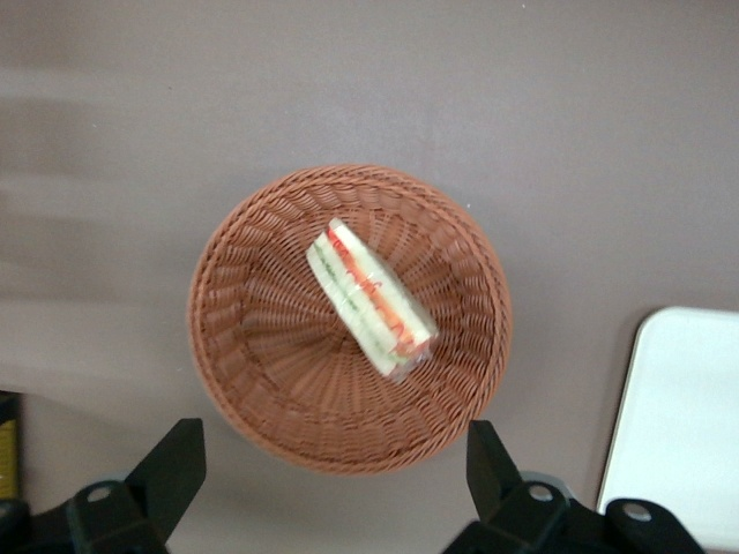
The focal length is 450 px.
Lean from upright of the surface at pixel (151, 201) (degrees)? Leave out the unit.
90

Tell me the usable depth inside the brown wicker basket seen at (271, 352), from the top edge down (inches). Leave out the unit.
1.7

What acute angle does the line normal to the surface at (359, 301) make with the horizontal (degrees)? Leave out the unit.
47

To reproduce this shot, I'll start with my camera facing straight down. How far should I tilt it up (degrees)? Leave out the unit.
11

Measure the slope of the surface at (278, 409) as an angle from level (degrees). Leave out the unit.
50

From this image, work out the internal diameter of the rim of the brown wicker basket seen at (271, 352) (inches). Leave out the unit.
10.8

